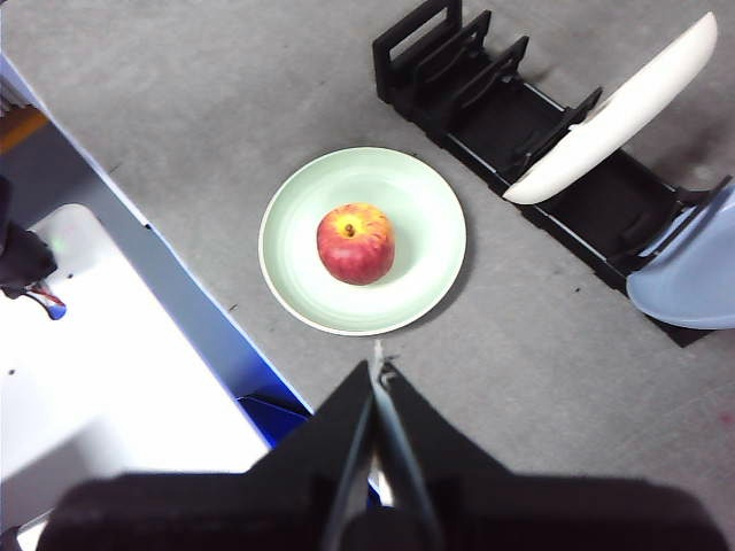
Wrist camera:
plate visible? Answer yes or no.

yes

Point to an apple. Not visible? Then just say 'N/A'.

355,242

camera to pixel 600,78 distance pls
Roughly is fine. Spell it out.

five hundred seventy-five millimetres

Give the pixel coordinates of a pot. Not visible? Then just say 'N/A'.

N/A

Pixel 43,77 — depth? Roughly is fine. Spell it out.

six hundred twenty-nine millimetres

